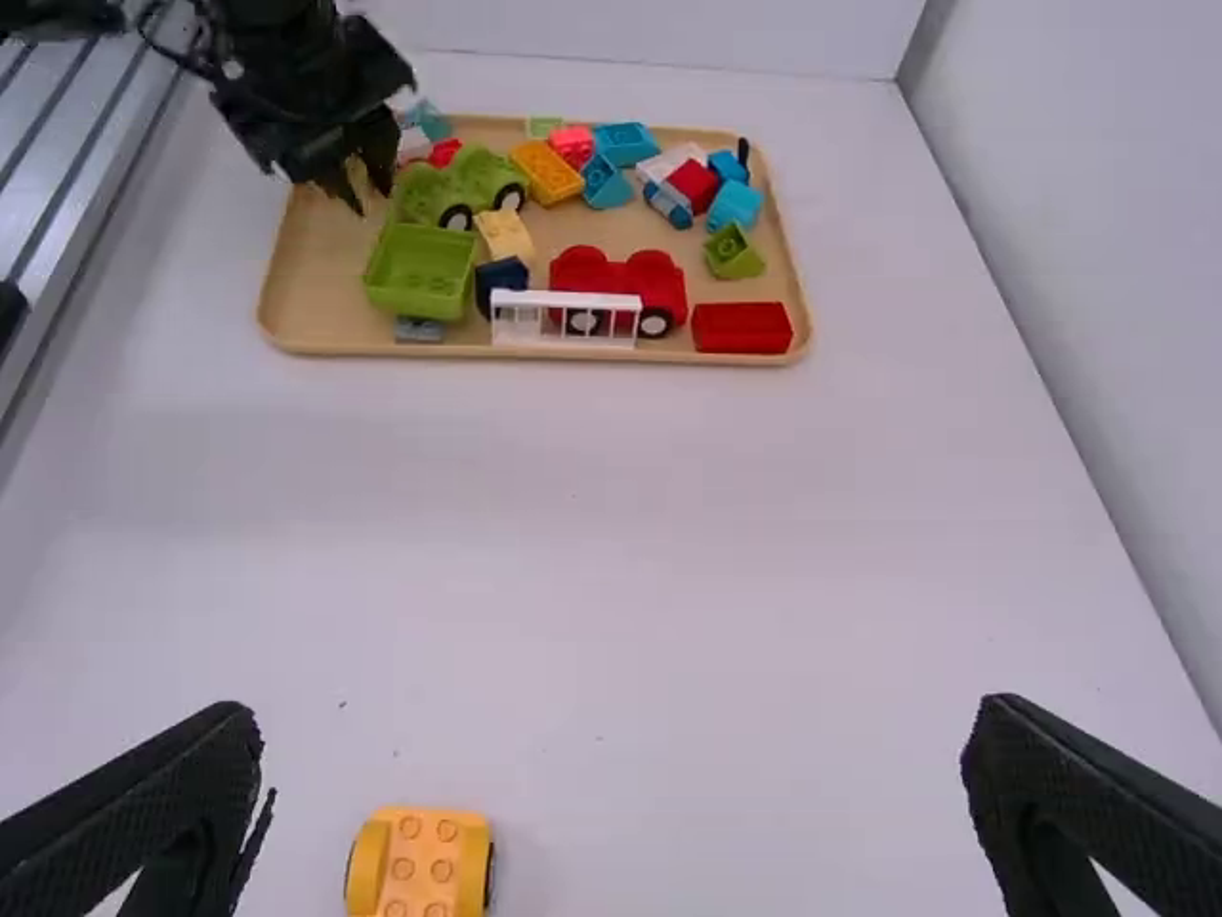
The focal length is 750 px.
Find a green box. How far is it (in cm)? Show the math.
Position in the image: (422, 266)
Opposite edges: (369, 264), (469, 279)
Apparent size = sqrt((469 - 369)^2 + (279 - 264)^2) = 101 px
Physical size ≈ 6.5 cm
Depth = focal length * physical size / apparent size = 750 * 6.5 / 101 = 48.3 cm
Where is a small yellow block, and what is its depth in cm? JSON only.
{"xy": [554, 180], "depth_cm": 57.6}
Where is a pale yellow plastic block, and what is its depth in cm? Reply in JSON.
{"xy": [506, 237], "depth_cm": 53.7}
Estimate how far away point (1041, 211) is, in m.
0.59
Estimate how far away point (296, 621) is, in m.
0.39
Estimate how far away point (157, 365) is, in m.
0.47
